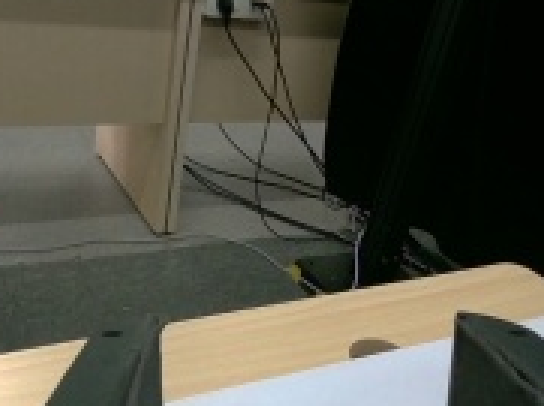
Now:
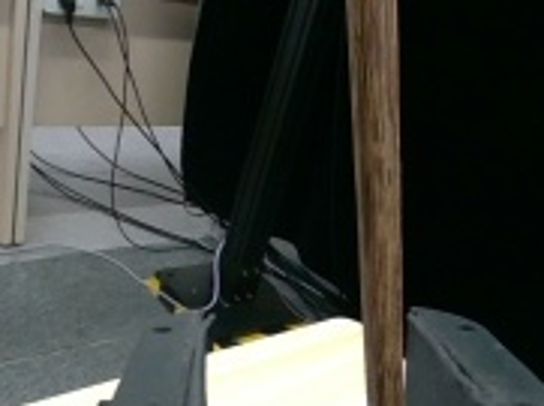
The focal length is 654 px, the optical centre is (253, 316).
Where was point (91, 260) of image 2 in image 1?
[236, 248]
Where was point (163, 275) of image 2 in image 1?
[303, 262]
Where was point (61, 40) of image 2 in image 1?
[219, 42]
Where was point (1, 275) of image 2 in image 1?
[156, 259]
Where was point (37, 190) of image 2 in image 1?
[187, 186]
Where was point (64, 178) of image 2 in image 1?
[211, 176]
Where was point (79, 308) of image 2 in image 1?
[226, 290]
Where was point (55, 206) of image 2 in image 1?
[203, 199]
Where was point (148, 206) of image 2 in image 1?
[290, 200]
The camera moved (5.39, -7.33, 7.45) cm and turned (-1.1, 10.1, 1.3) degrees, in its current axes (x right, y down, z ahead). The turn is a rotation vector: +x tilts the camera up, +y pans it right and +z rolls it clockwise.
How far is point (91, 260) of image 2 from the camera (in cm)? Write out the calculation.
In image 1: (236, 248)
Lens distortion: small
With the camera's turn undone = (236, 248) rotated by (1.1, -10.1, -1.3) degrees = (117, 235)
Disparity in x = 117 - 91 = 26 px
Pixels from centre = 117 - 253 = -136 px
Depth = (focal length * move right - pixels from centre * move ahead) / disparity = (654 * 5.39 - (-136) * 7.45) / 26 = (3525.06 - (-1013.2)) / 26 = 4538.26 / 26 = 174.5 cm
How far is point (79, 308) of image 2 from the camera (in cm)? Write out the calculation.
In image 1: (226, 290)
Lens distortion: small
With the camera's turn undone = (226, 290) rotated by (1.1, -10.1, -1.3) degrees = (108, 279)
Disparity in x = 108 - 79 = 29 px
Pixels from centre = 108 - 253 = -145 px
Depth = (focal length * move right - pixels from centre * move ahead) / disparity = (654 * 5.39 - (-145) * 7.45) / 29 = (3525.06 - (-1080.25)) / 29 = 4605.31 / 29 = 158.8 cm
